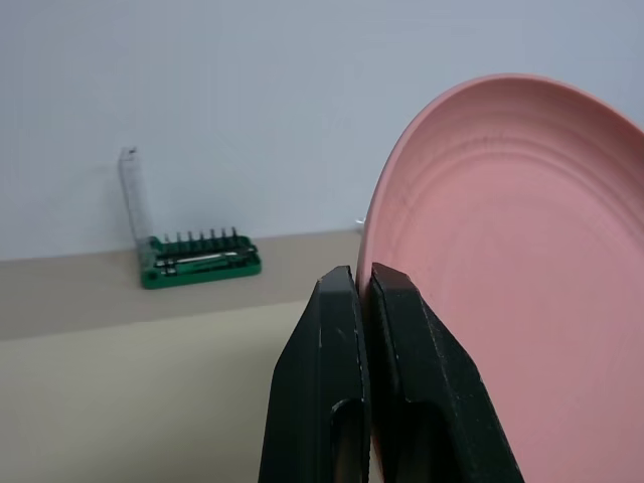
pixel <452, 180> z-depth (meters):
0.145
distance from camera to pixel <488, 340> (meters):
0.129
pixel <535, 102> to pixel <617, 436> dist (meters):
0.126
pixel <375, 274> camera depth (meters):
0.087
